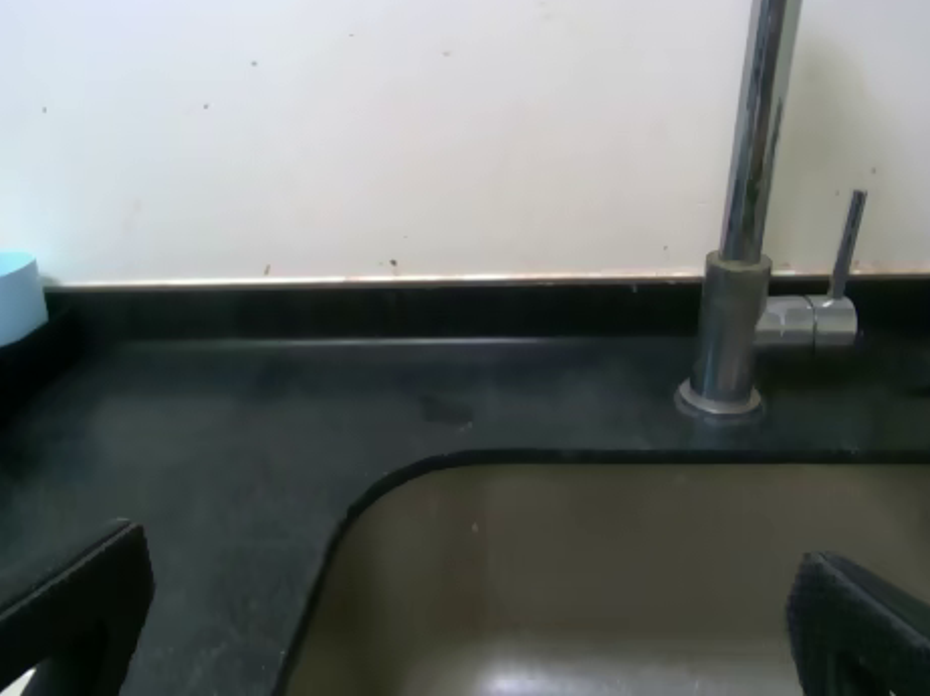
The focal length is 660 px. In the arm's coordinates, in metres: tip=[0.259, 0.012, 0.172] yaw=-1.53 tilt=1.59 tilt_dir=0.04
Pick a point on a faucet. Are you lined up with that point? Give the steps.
Faucet: pixel (745, 210)
Spot straight below the gripper: below the image
Offset right in the image ≈ 0.149 m
Offset up in the image ≈ 0.303 m
Image right, in the arm's axes = (cos(yaw), sin(yaw)) = (cos(-1.53), sin(-1.53)) = (0.041, -0.999)
Image up, in the arm's axes = (-sin(yaw), cos(yaw)) = (0.999, 0.041)
Move = offset right * image right + offset up * image up = 0.149 * (0.041, -0.999) + 0.303 * (0.999, 0.041) = (0.309, -0.136) m
Goal = tip + move = (0.259, 0.012) + (0.309, -0.136) = (0.568, -0.124) m
Distance to move = sqrt(0.309^2 + (-0.136)^2) = 0.338 m
Lined up (within 0.02 m)? 0.338 >= 0.02, so no
